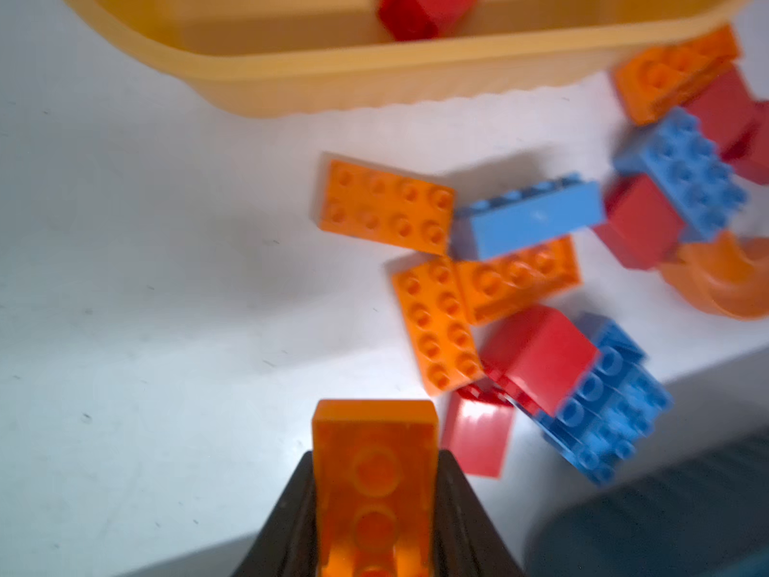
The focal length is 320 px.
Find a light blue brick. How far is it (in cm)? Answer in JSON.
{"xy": [502, 225], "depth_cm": 14.6}
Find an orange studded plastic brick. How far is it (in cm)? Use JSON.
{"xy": [383, 207], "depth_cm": 15.9}
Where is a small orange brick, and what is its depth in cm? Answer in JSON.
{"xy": [668, 73], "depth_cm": 17.1}
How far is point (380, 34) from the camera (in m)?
0.156
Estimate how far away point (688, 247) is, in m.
0.185
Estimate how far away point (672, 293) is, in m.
0.198
